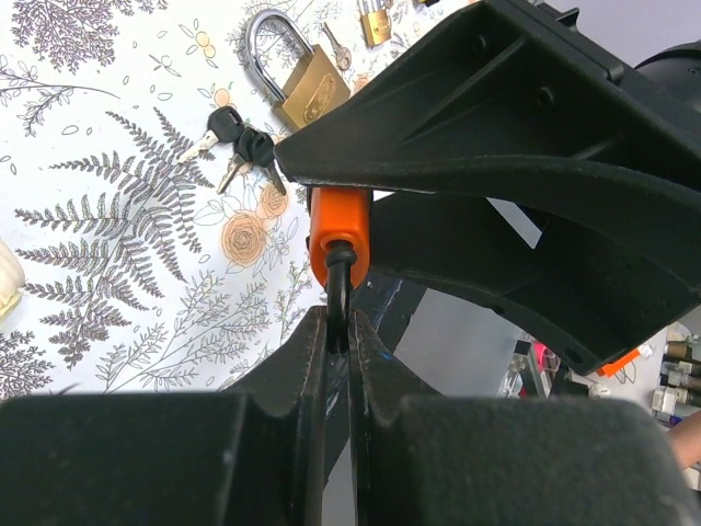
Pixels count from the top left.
farther one between pixel column 139, row 388 and pixel column 584, row 402:
pixel column 139, row 388
farther one between pixel column 199, row 24 and pixel column 357, row 217:
pixel column 199, row 24
farther one between pixel column 223, row 102 and pixel column 76, row 357:
pixel column 223, row 102
pixel column 94, row 274 distance from viewpoint (centimetres):
24
